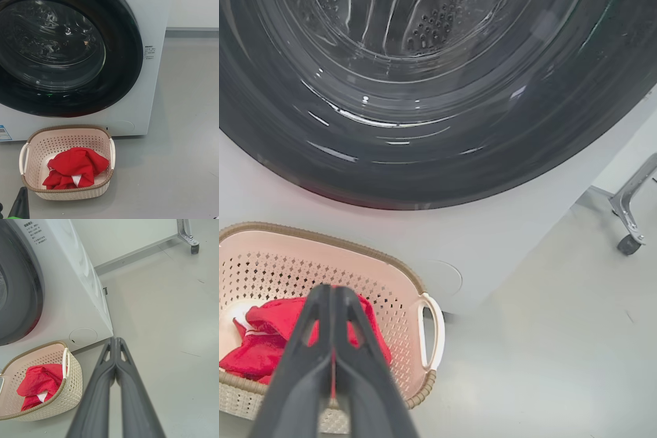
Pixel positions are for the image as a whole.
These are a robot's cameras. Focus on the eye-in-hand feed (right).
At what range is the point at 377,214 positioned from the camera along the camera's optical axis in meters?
0.485

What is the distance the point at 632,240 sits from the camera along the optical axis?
1.139 metres

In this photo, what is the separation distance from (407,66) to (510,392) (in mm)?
495

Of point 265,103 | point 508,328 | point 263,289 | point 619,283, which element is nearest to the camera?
point 265,103

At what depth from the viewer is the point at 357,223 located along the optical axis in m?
0.490

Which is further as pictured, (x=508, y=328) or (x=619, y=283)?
(x=619, y=283)

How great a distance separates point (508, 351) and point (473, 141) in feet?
1.374

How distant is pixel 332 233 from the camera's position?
0.495 meters

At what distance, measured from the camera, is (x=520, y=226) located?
1.725ft

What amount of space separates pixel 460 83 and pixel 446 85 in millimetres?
15

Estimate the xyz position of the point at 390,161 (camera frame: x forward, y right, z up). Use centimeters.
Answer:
(40.3, -4.9, 5.9)

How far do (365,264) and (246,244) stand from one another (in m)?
0.157

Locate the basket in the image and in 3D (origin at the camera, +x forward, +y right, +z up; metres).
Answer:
(300, 254), at (0.479, -0.177, -0.047)

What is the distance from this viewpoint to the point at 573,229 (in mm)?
1113

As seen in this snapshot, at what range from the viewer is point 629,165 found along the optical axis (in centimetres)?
117.9

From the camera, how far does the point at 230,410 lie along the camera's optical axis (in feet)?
1.067

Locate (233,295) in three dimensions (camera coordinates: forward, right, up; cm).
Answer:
(47.0, -27.3, -10.5)

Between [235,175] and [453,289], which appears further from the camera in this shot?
[453,289]
